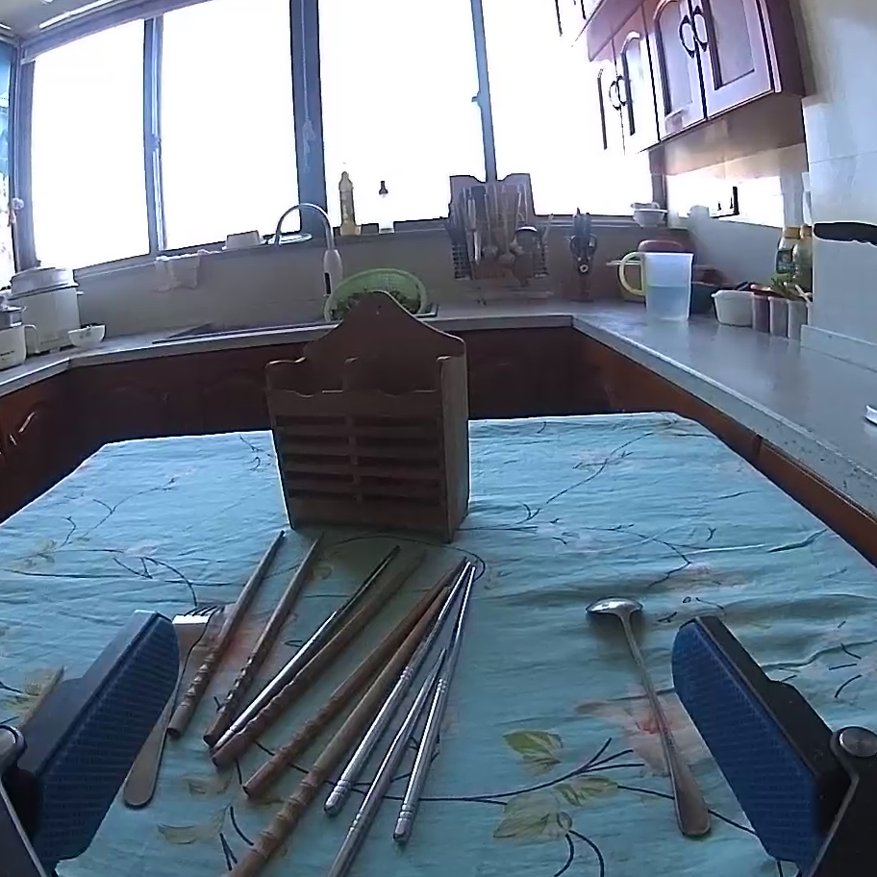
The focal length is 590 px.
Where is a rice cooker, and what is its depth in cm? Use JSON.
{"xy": [43, 290], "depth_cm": 162.7}
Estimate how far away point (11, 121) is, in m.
1.801
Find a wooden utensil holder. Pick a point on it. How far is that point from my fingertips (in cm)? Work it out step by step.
Where the fingertips would meet: pixel (426, 607), depth ≈ 12.9 cm
Wooden utensil holder: pixel (369, 416), depth ≈ 42.0 cm
Forward = object depth − fingertip depth = 42.0 − 12.9 = 29.1 cm
Right of the fingertips ≈ -3.8 cm
Down from the fingertips ≈ -5.6 cm
Total distance = √(forward² + right² + down²) = √(29.1² + (-3.8)² + (-5.6)²) = 29.9 cm
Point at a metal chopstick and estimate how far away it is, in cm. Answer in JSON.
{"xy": [449, 660], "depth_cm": 29.9}
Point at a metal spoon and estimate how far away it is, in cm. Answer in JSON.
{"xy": [614, 608], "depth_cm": 31.8}
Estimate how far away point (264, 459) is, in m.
0.629
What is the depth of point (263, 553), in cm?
42.8
